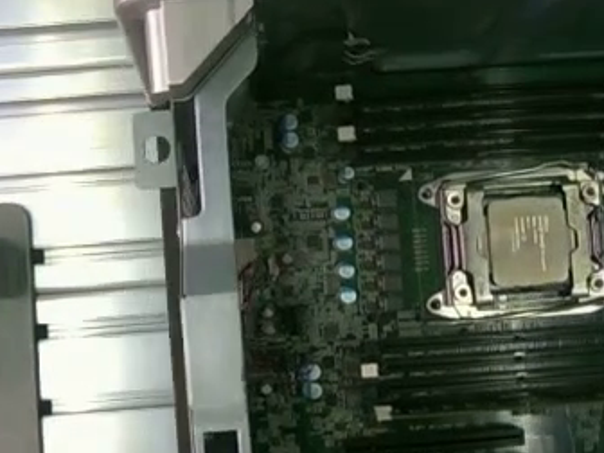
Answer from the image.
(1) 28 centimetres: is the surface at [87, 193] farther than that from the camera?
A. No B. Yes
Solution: B
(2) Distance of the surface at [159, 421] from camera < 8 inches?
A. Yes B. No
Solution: B
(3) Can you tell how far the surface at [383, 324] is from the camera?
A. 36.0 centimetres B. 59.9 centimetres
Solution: A
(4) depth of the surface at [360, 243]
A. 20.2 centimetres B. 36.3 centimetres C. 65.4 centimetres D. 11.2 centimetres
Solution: B
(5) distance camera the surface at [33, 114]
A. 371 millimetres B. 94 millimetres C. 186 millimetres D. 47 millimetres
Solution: A
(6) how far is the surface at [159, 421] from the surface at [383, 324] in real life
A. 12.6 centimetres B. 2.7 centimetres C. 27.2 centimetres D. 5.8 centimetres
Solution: A
